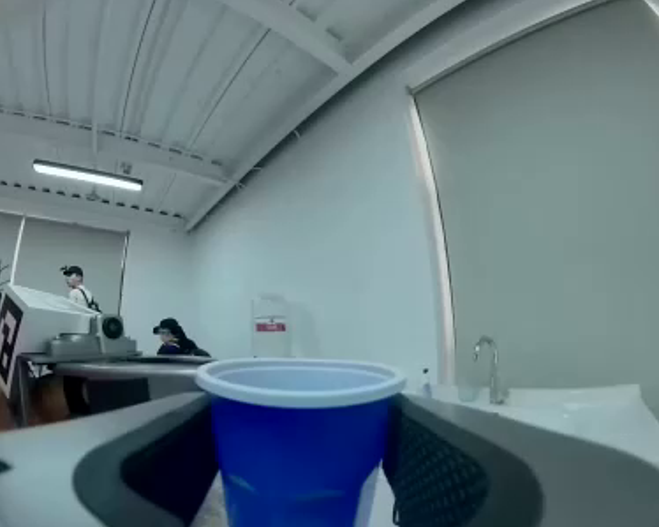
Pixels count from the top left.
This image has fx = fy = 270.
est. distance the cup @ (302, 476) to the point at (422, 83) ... 1.92 meters
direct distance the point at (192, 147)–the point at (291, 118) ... 1.18 meters
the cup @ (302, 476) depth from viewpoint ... 0.06 meters
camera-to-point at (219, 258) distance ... 3.07 meters
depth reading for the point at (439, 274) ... 1.25 meters
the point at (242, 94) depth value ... 1.83 meters
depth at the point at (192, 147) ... 2.37 meters
